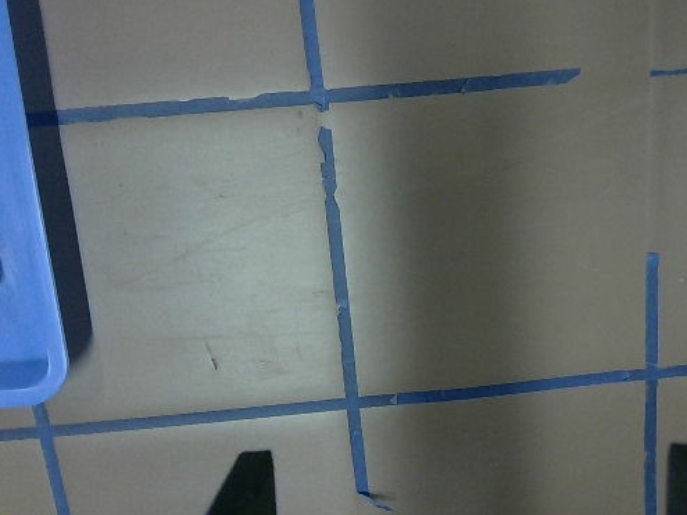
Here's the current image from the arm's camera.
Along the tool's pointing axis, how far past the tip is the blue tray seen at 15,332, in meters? 0.313 m
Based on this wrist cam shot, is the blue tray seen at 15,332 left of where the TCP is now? yes
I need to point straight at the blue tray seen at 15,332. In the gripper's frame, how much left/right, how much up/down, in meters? 0.311 m left, 0.052 m down
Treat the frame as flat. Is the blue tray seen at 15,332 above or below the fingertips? above
